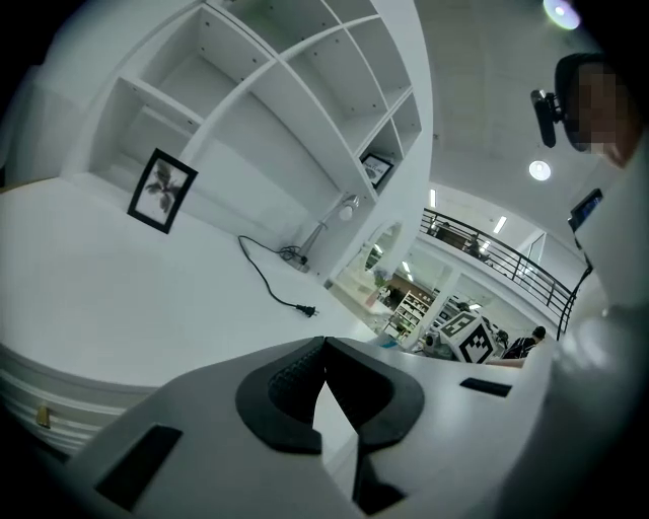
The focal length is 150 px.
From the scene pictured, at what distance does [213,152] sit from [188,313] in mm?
550

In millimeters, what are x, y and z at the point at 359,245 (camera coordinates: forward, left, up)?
(1283, -306, 134)

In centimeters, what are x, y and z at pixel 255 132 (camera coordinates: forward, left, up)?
(44.4, 25.7, 48.5)

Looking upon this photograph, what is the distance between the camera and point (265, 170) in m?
0.550

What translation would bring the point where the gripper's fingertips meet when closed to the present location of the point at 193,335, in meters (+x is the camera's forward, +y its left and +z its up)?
(0.024, 0.157, -0.031)

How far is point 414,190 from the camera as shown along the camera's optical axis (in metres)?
1.418

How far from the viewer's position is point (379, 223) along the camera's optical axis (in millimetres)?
1303

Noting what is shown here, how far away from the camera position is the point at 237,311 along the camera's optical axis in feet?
0.738

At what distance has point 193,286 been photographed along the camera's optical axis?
0.654 feet

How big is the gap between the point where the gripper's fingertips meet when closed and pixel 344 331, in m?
0.332

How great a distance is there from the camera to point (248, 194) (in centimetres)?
55.7

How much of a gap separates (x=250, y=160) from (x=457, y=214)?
5.501 m

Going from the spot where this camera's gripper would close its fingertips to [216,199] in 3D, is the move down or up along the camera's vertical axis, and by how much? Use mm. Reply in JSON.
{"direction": "up", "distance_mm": 287}

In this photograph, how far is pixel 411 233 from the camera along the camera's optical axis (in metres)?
1.995

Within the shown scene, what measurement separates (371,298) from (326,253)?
1.702 feet

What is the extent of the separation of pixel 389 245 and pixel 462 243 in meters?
3.152

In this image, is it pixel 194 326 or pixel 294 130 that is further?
pixel 294 130

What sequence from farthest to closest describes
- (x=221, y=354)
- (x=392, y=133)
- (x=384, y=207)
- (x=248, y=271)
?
(x=384, y=207)
(x=392, y=133)
(x=248, y=271)
(x=221, y=354)

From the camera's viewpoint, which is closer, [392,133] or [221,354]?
[221,354]

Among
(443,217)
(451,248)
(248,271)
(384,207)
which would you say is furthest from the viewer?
(443,217)

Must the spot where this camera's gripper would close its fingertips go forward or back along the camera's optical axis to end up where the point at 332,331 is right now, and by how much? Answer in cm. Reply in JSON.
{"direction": "forward", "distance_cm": 25.4}

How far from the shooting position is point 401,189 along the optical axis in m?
1.237

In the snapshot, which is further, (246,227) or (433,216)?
(433,216)

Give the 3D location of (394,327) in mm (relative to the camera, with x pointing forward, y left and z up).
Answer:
(3889, -2006, -1876)

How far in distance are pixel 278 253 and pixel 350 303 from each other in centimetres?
62.6

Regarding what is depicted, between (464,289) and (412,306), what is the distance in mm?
1660

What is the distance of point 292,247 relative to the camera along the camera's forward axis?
0.741 meters
